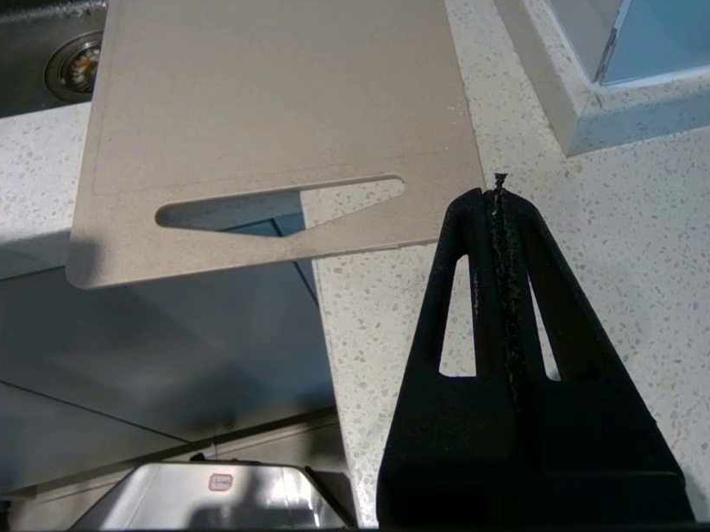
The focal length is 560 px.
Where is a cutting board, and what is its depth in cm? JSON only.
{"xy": [280, 86], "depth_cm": 37.0}
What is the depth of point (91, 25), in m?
0.709
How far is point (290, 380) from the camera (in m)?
0.775
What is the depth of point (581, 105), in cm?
31.8
